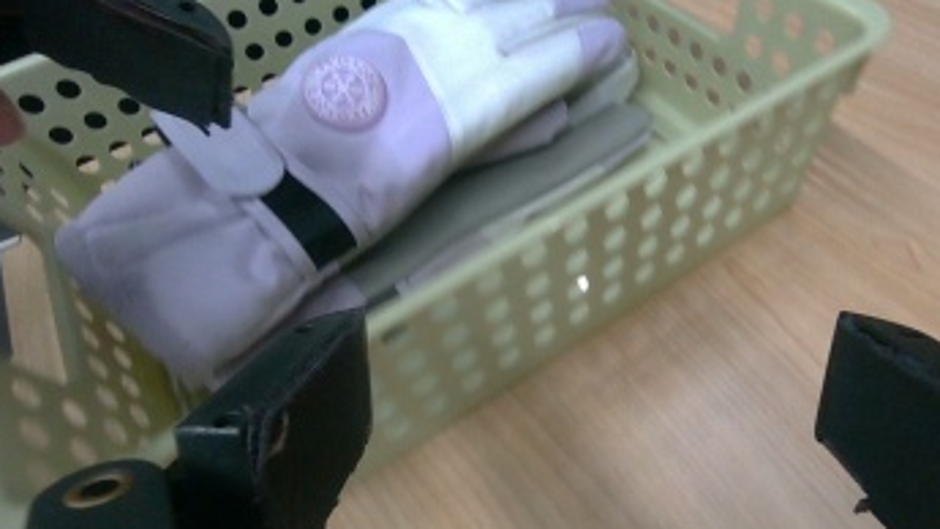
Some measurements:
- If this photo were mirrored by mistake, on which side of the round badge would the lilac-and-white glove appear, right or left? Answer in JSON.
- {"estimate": "right"}
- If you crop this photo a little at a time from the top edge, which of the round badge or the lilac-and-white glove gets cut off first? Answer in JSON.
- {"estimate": "the round badge"}
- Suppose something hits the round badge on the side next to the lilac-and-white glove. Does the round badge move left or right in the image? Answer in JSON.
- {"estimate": "right"}
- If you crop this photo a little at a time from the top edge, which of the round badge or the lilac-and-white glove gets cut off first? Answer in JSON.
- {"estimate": "the round badge"}
